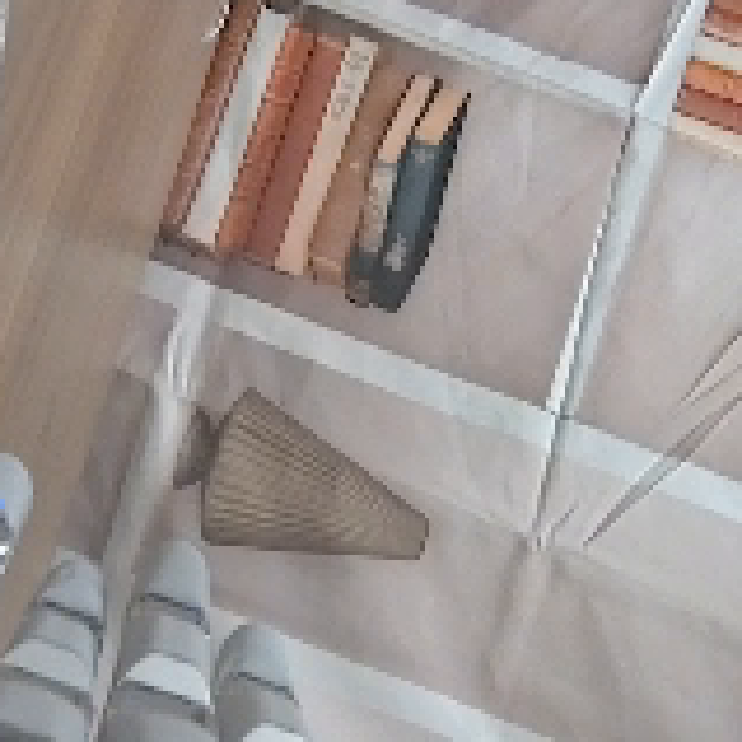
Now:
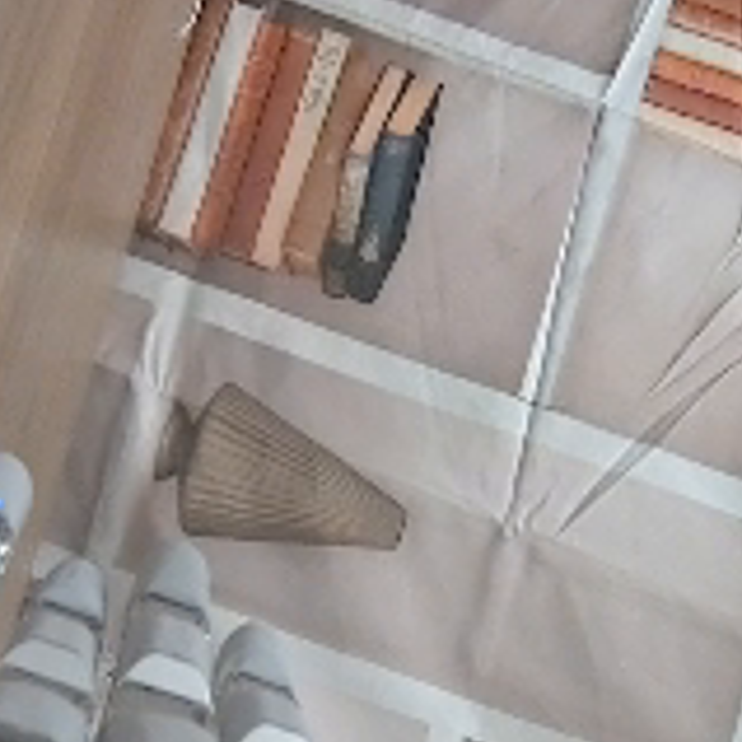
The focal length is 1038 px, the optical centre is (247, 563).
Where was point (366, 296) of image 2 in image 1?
[390, 304]
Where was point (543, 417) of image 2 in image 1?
[570, 429]
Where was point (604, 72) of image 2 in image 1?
[635, 80]
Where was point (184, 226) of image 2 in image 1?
[207, 231]
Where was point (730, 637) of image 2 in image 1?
out of view
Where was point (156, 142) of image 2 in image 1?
[180, 149]
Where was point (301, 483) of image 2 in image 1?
[322, 492]
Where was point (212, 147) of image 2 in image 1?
[238, 149]
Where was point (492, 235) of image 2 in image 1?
[519, 244]
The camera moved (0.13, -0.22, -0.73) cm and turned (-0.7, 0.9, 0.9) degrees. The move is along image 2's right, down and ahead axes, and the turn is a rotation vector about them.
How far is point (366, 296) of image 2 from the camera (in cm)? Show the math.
In image 1: (390, 304)
Lens distortion: small, but non-square pixels can throw off triangulation
Depth by eye ≈ 55.5 cm
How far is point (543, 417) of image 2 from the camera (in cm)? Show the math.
In image 1: (570, 429)
Lens distortion: small, but non-square pixels can throw off triangulation
Depth by eye ≈ 55.3 cm
